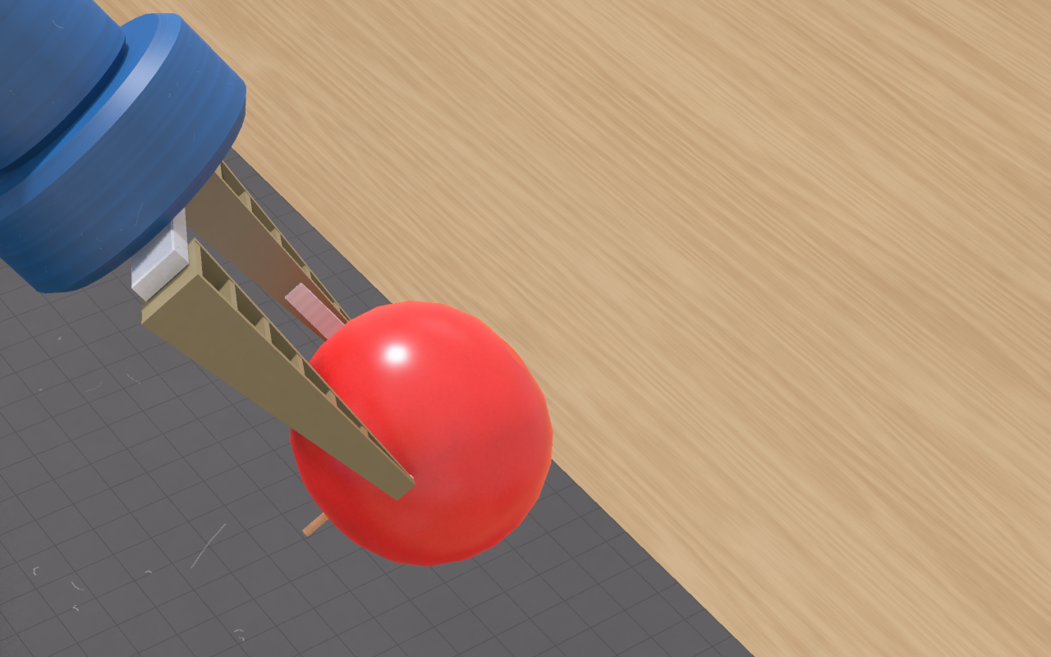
1. How far does the spot at pixel column 157, row 333 lie from the point of view of this shot?
57.3 cm
2. Estimate the camera's range to the spot at pixel column 976, row 542.
221.8 cm
3. What's the depth to the spot at pixel column 419, row 521?
63.5 cm
4. What's the depth to the spot at pixel column 531, row 417?
64.7 cm
5. What depth would a depth sensor at the camera report for the spot at pixel column 340, row 276?
100.7 cm
